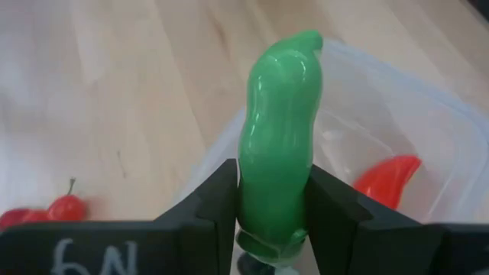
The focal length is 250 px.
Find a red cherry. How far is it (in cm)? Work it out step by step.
Position in the image: (66, 210)
Edges: (60, 197), (84, 215)
Apparent size = sqrt((84 - 60)**2 + (215 - 197)**2) = 30 px
Physical size ~ 2.3 cm
Depth = focal length * physical size / apparent size = 250 * 2.3 / 30 = 19.2 cm
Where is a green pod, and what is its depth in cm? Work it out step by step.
Position in the image: (286, 76)
Edges: (239, 141), (312, 149)
Apparent size = sqrt((312 - 239)**2 + (149 - 141)**2) = 73 px
Physical size ~ 2.6 cm
Depth = focal length * physical size / apparent size = 250 * 2.6 / 73 = 8.9 cm
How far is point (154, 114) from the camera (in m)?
0.226
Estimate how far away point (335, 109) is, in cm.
19.9
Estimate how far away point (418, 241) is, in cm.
4.2
